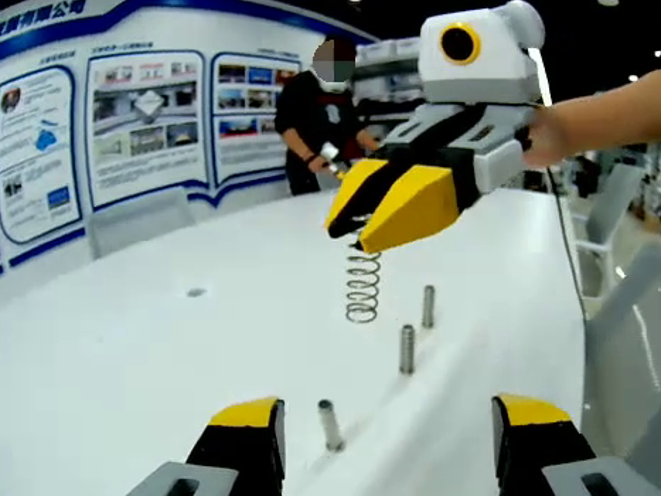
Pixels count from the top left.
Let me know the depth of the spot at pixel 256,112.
2.37 meters
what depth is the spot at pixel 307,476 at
0.19 meters
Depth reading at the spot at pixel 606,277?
0.80 meters
